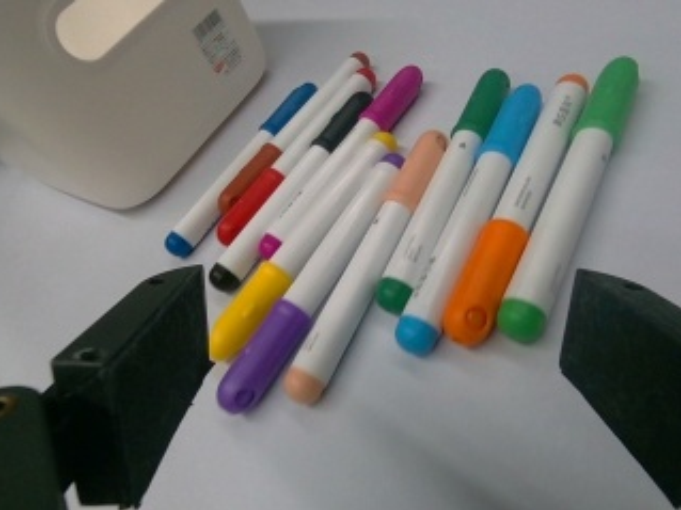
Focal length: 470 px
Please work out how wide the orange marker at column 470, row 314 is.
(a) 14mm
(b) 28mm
a
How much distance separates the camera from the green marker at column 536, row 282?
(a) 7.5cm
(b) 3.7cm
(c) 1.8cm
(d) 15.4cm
d
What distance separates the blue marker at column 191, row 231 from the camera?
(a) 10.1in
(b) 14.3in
a
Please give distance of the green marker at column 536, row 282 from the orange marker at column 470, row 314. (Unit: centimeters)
2.4cm
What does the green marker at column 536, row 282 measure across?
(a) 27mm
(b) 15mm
b
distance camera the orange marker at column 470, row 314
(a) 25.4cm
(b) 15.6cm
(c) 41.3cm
b
